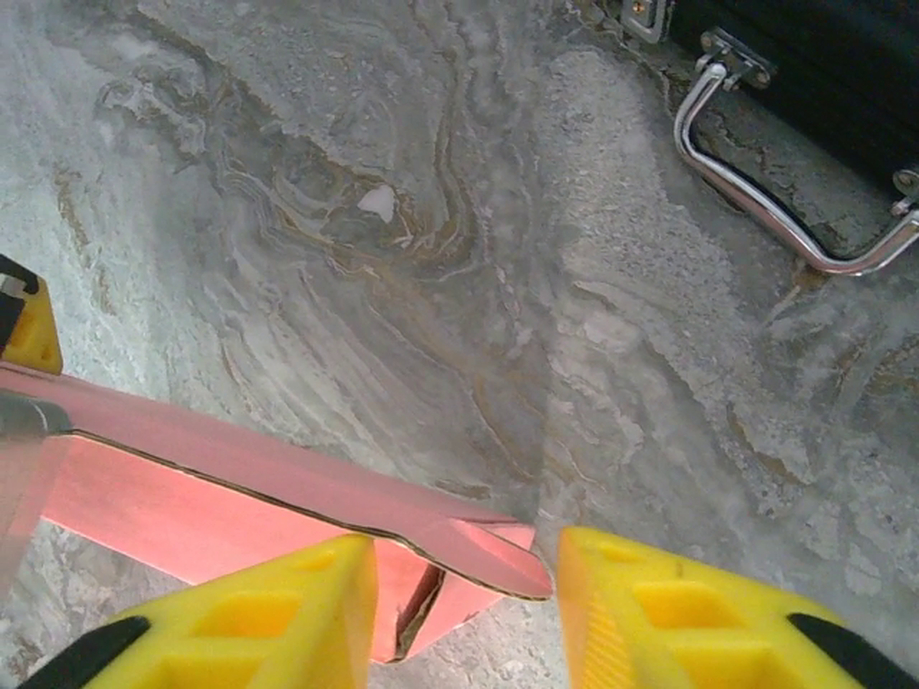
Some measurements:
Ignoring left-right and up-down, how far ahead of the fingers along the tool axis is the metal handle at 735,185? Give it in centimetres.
About 17.1cm, forward only.

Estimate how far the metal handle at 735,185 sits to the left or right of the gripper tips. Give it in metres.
About 0.115m to the right.

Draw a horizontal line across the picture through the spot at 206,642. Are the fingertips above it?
Yes.

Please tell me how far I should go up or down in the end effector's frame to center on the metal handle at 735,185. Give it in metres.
You'd move 0.033m up.

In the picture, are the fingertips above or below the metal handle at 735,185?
The fingertips appear below the metal handle at 735,185 in the picture.

